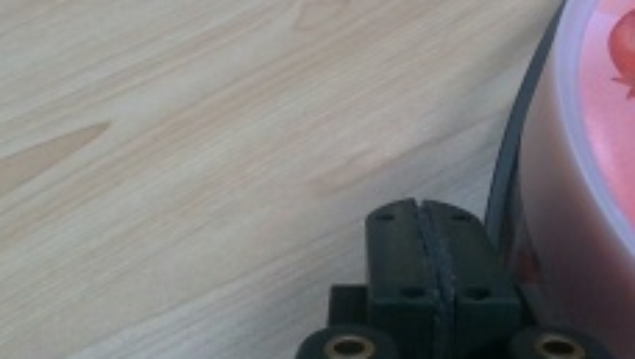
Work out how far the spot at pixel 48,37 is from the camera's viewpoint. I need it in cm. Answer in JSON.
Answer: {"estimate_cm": 20.0}
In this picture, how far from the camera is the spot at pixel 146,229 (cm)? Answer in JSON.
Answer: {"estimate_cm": 15.5}
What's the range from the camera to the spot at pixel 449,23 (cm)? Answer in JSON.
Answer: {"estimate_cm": 19.3}
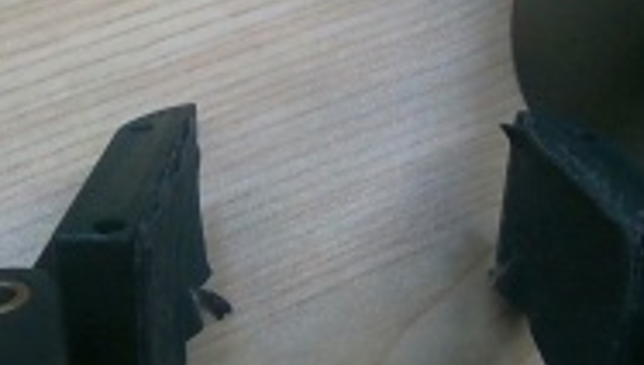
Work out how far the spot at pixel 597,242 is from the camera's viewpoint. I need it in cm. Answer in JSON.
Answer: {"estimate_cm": 7.5}
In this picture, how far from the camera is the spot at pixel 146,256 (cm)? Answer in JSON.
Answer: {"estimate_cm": 6.9}
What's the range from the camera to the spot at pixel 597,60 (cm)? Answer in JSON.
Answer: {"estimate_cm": 10.5}
